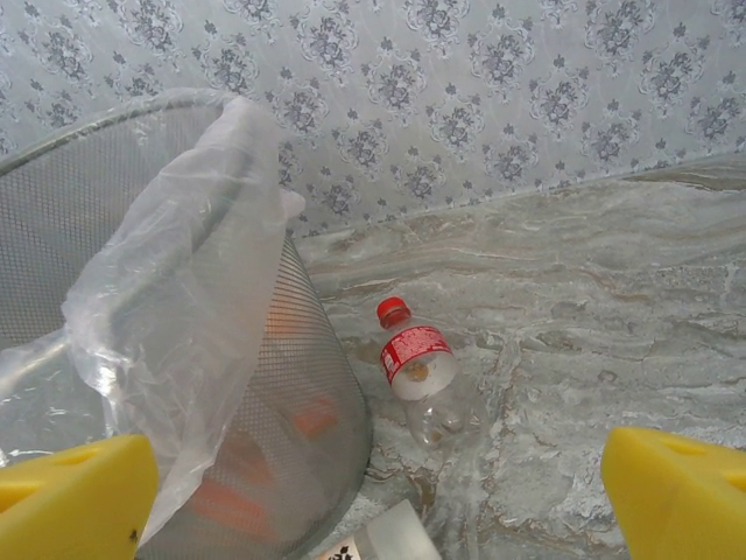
What depth does the camera see the red-capped bottle @ (414, 362) at? In centimetres, please. Roughly is fine.
=> around 38 centimetres
Please say whether the red-capped bottle @ (414, 362) lies to the right of the robot's hand.
=> yes
